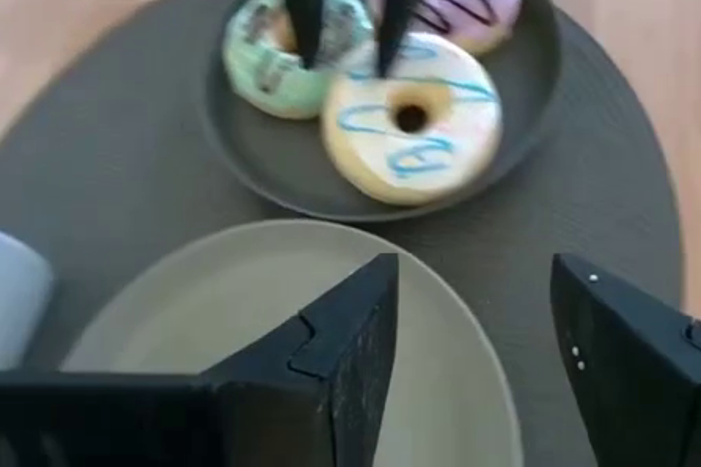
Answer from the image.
<question>To place the cream donut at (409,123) at the plate at (225,288), which direction across the image would it travel, left or right?</question>
<answer>left</answer>
<question>The plate at (225,288) doesn't move. Which direction in the frame, up or down, does the cream donut have to travel to reach it?</question>
<answer>down</answer>
<question>If we drive the gripper forward 200 mm, do the fingertips go past the point where they'd be even with the plate at (225,288)?</question>
<answer>yes</answer>
